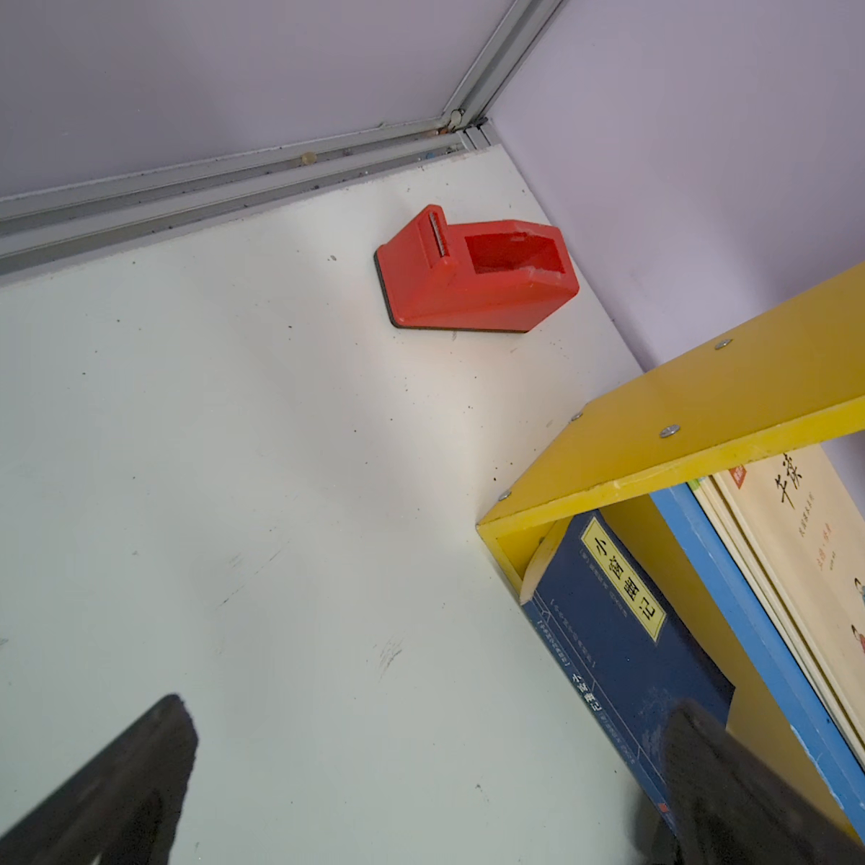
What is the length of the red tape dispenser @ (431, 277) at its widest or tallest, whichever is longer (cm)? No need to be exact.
16 centimeters
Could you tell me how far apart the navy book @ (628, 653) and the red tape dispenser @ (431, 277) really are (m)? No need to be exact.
0.29 meters
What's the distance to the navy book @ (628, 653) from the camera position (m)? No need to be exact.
0.36 meters
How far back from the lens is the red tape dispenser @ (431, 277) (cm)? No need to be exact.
32 centimeters
